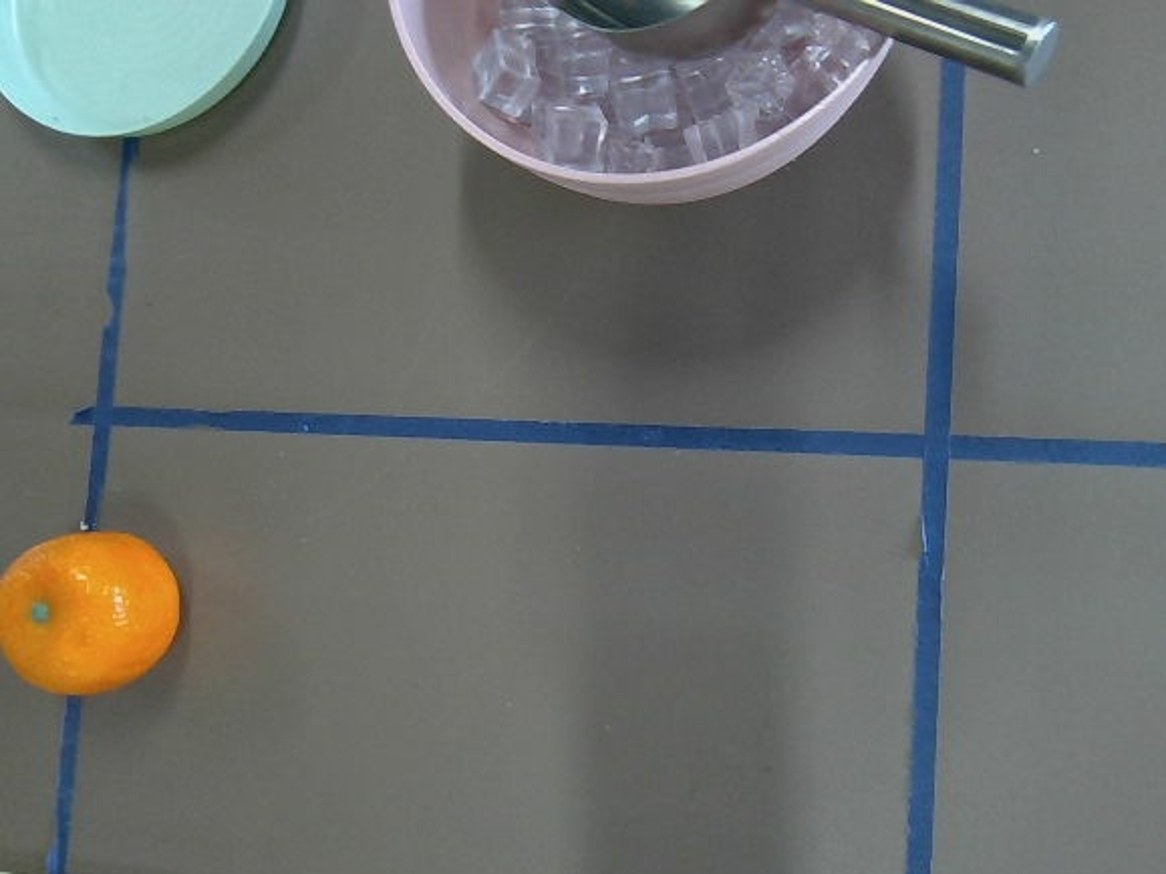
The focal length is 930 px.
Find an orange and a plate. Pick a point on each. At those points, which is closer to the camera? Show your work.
Orange: pixel (87, 599), depth: about 40.5 cm
Plate: pixel (95, 69), depth: about 48.2 cm
Depths: 40.5 < 48.2
Closer to the camera: orange
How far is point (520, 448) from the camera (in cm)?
42.7
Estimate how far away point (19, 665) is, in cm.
41.0
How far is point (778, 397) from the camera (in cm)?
40.6
